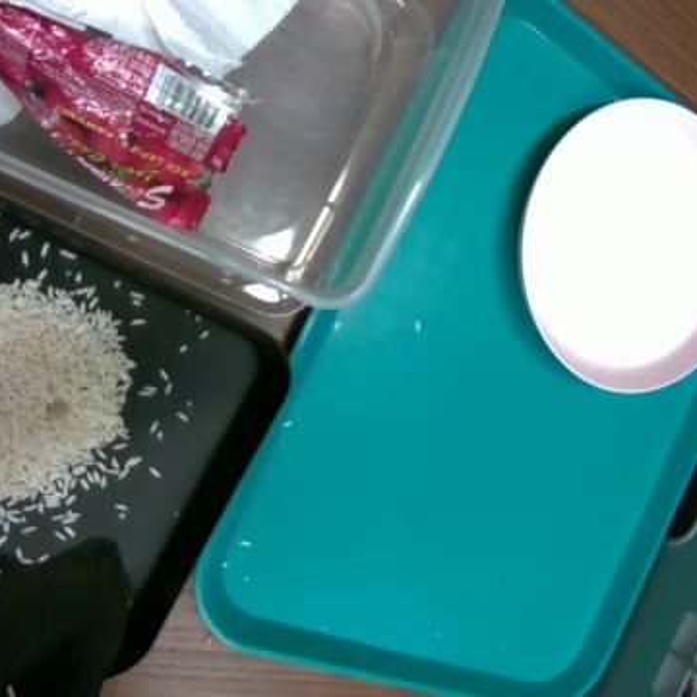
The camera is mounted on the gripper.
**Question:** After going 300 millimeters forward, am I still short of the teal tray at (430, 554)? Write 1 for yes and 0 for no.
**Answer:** 0

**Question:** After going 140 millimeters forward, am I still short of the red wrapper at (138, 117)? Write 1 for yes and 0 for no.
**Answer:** 1

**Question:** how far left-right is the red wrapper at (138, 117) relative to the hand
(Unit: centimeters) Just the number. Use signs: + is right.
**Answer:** -12.7

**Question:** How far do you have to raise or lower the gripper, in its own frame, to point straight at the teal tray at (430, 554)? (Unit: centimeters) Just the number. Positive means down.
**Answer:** 22.0

